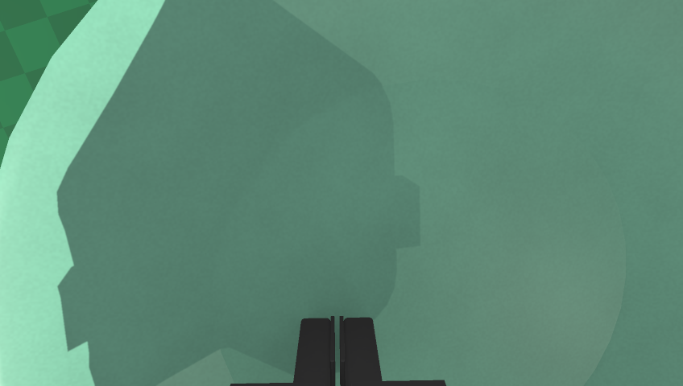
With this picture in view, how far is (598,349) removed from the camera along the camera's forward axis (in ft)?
0.422

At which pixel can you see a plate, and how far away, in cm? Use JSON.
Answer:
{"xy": [349, 193], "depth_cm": 11.2}

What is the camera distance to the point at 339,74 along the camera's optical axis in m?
0.104

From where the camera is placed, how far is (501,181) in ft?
0.380

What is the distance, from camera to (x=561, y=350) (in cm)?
12.7

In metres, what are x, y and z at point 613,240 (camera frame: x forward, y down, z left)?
(0.123, 0.012, -0.068)

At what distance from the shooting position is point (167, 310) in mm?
108

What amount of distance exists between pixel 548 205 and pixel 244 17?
81 mm

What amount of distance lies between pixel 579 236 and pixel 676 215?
22 mm

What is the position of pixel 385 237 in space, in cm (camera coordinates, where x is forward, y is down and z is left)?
(11.5, 1.0, -1.0)

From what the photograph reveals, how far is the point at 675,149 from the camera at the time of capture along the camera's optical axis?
113 millimetres

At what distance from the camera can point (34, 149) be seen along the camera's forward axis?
86 mm

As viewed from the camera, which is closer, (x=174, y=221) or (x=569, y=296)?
(x=174, y=221)

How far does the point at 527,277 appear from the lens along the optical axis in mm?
122

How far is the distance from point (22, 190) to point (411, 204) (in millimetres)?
78
